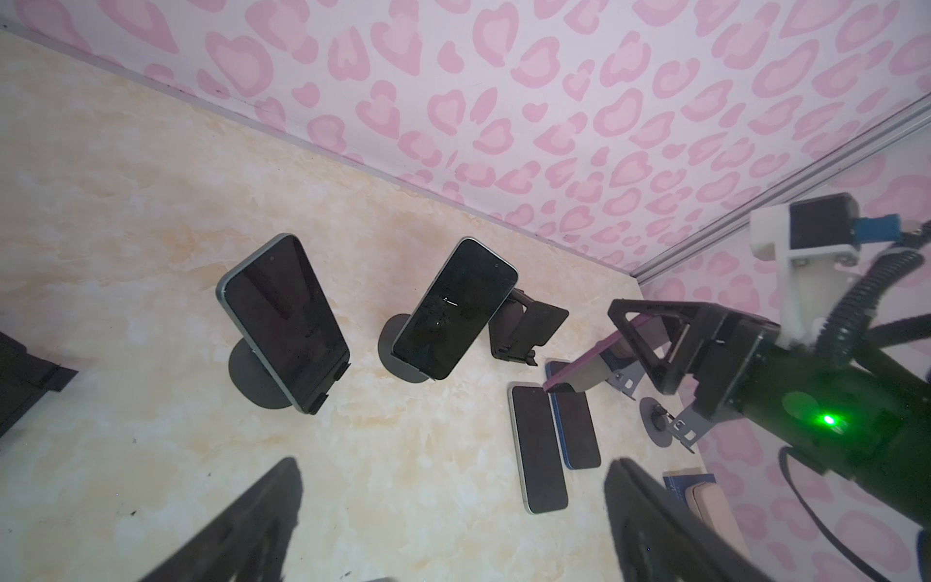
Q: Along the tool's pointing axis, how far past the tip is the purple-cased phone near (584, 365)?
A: ~19.8 centimeters
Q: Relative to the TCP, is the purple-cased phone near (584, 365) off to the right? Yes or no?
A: yes
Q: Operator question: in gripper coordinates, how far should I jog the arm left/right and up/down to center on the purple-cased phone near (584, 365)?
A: 13.6 centimeters to the right / 12.2 centimeters down
